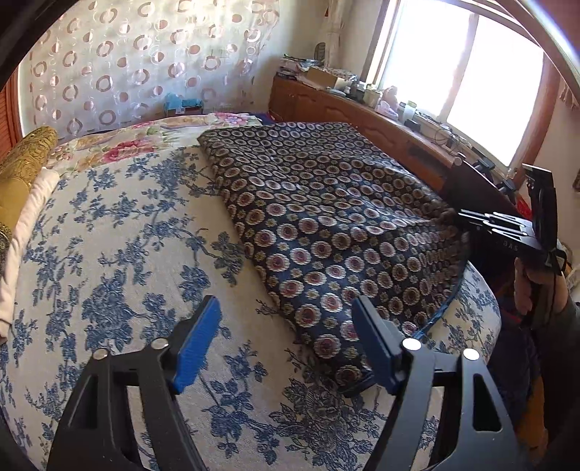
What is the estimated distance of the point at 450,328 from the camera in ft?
0.559

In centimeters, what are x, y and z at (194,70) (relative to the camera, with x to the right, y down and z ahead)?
(-72.8, -141.0, 130.4)

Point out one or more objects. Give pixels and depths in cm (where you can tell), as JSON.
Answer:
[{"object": "blue-flowered bed cover", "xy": [127, 253], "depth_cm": 15.6}, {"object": "dark navy garment", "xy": [326, 217], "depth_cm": 20.2}, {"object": "gold bolster", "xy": [25, 163]}]

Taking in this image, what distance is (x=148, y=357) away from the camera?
0.204 ft

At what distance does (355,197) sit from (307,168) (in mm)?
71

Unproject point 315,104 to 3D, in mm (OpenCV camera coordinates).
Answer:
(238, -1057, 1453)

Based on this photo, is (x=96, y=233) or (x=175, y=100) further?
(x=175, y=100)

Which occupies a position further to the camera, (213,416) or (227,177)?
(227,177)

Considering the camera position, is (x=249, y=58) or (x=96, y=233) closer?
(x=96, y=233)

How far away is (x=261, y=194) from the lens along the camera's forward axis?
0.682 feet

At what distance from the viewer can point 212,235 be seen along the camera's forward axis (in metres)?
0.190

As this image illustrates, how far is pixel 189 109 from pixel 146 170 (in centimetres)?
159.5

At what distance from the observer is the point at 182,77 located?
1.301 metres

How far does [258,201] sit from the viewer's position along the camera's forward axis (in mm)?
202

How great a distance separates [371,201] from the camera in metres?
0.246

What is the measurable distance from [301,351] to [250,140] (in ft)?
0.897

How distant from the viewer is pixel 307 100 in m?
1.502

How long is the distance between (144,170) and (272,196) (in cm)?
17.6
